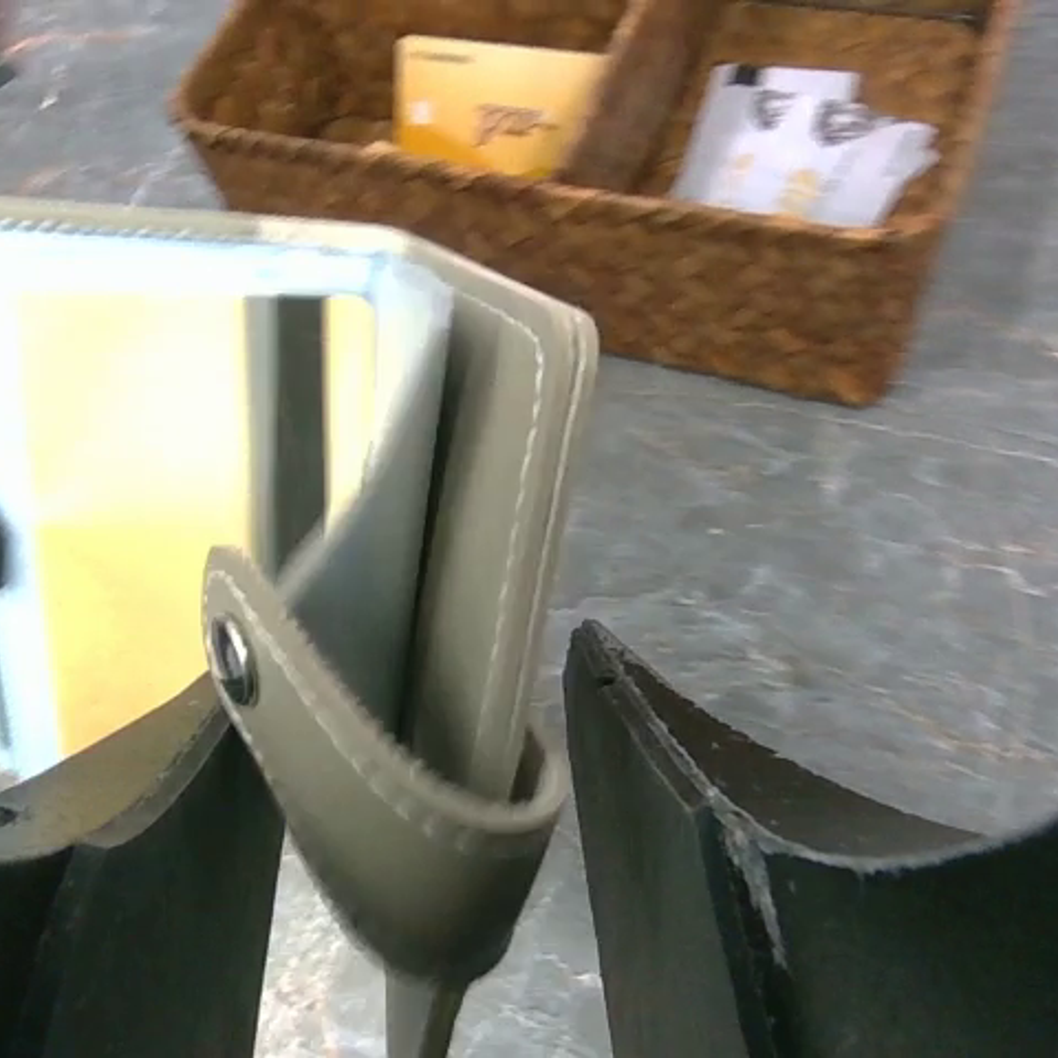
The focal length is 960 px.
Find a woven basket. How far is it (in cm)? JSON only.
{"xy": [752, 298], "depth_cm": 28.8}
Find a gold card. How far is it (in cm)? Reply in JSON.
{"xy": [494, 100], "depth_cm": 36.9}
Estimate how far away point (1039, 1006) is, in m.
0.04
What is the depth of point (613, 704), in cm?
10.8
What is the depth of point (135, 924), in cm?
6.9
